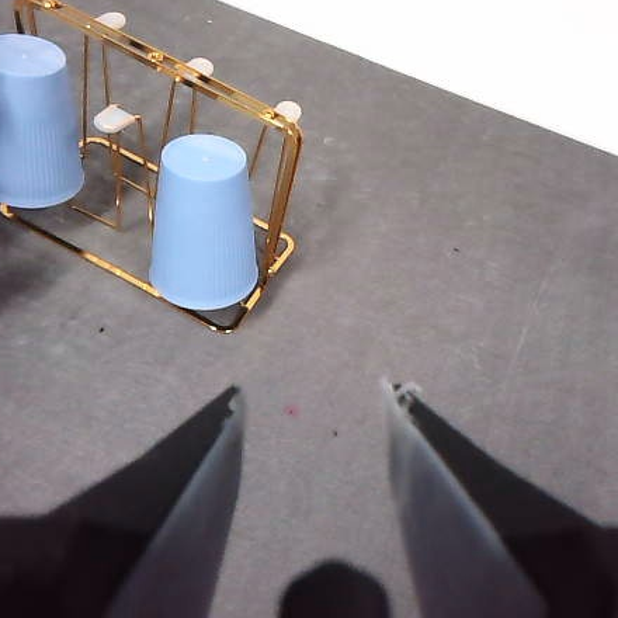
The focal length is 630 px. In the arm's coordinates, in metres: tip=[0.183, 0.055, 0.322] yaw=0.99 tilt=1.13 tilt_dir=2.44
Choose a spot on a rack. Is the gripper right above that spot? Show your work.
Rack: pixel (225, 86)
Spot straight below the gripper: below the picture
Gap right in the picture ≈ -0.039 m
Gap up in the picture ≈ 0.307 m
Picture right, in the arm's axes = (cos(yaw), sin(yaw)) = (cos(0.99), sin(0.99)) = (0.549, 0.836)
Picture up, in the arm's axes = (-sin(yaw), cos(yaw)) = (-0.836, 0.549)
Move = gap right · picture right + gap up · picture up = -0.039 · (0.549, 0.836) + 0.307 · (-0.836, 0.549) = (-0.278, 0.136) m
New position = tip + move = (0.183, 0.055) + (-0.278, 0.136) = (-0.095, 0.191) m
Distance to move = √((-0.278)² + 0.136²) = 0.309 m
Lined up (within 0.02 m)? 0.309 ≥ 0.02, so no
